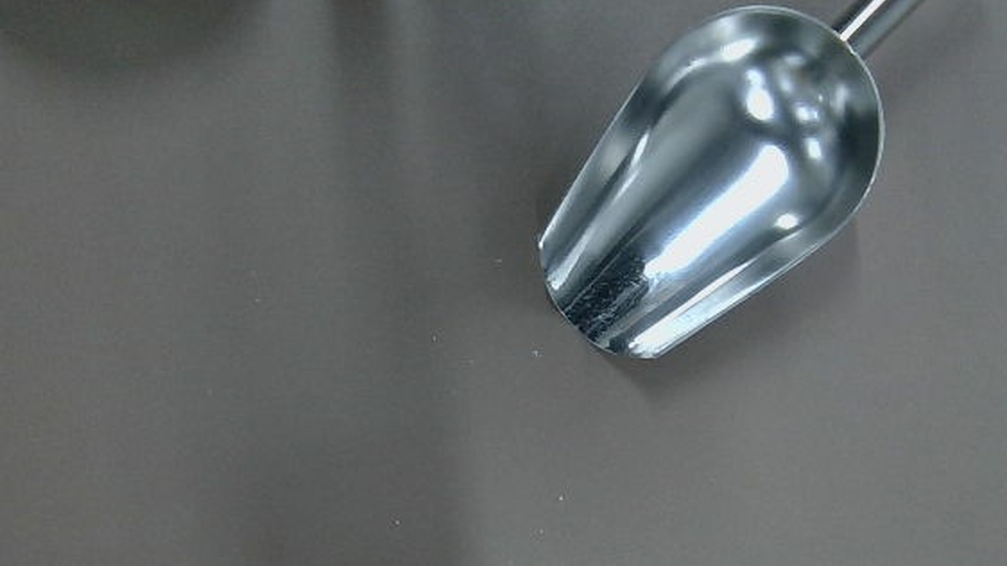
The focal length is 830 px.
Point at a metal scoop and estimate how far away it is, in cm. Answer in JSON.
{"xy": [717, 185], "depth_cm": 33.0}
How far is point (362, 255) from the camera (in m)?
0.358
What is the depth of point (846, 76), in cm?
31.9
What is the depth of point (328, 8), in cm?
36.2
